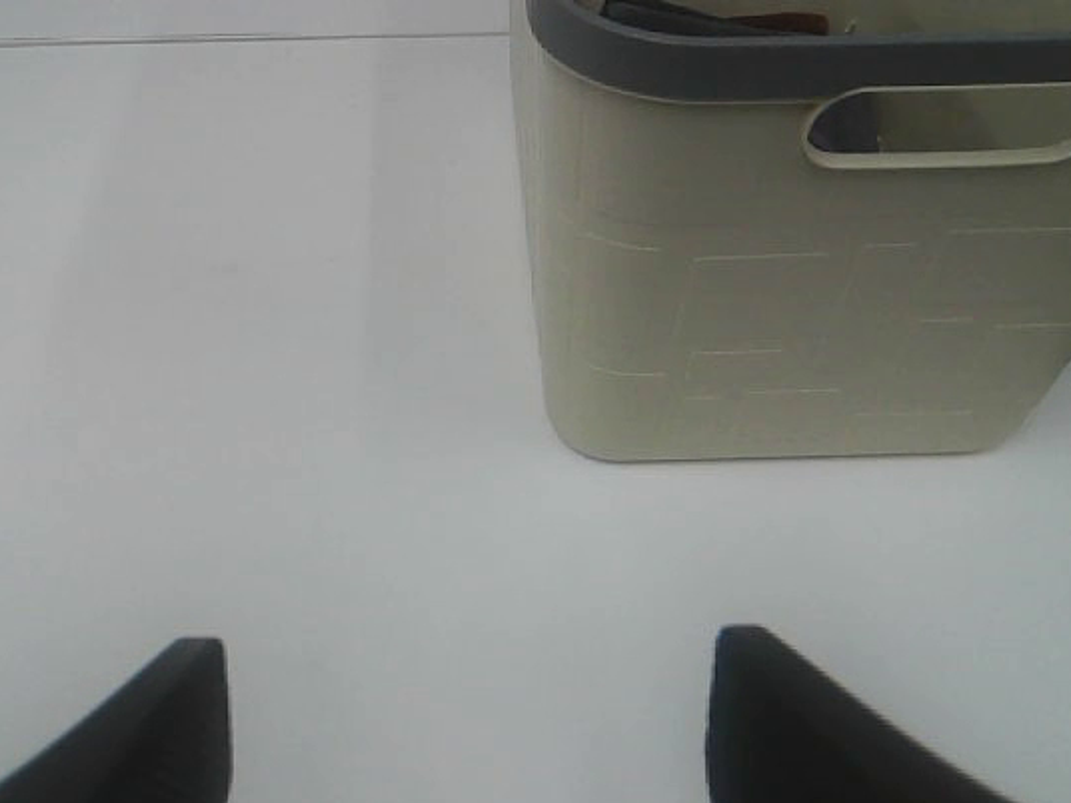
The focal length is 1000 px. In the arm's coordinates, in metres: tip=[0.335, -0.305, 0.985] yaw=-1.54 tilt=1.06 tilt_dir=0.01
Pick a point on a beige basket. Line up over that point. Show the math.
Beige basket: at (802, 260)
Where the gripper would land: below the picture
Offset right in the picture ≈ 0.128 m
Offset up in the picture ≈ 0.220 m
Picture right, in the arm's axes = (cos(yaw), sin(yaw)) = (cos(-1.54), sin(-1.54)) = (0.031, -1.000)
Picture up, in the arm's axes = (-sin(yaw), cos(yaw)) = (1.000, 0.031)
Move = offset right · picture right + offset up · picture up = 0.128 · (0.031, -1.000) + 0.220 · (1.000, 0.031) = (0.224, -0.121) m
Target = tip + move = (0.335, -0.305) + (0.224, -0.121) = (0.559, -0.426) m
Distance to move = √(0.224² + (-0.121)²) = 0.255 m
Lined up to begin with (within 0.02 m)? 0.255 ≥ 0.02, so no
